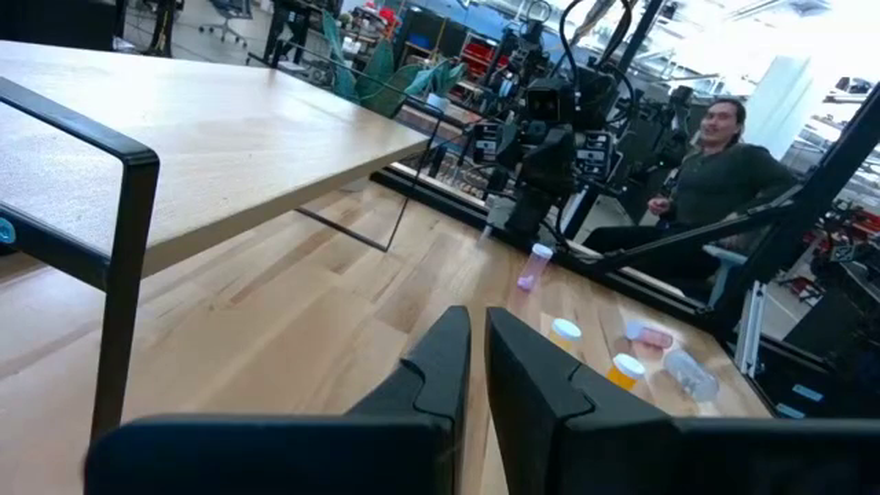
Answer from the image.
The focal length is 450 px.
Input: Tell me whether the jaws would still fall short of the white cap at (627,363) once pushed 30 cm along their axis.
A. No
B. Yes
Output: A. No
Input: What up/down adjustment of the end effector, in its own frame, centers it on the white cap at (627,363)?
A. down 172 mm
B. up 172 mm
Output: A. down 172 mm
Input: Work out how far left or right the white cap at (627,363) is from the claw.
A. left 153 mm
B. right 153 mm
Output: B. right 153 mm
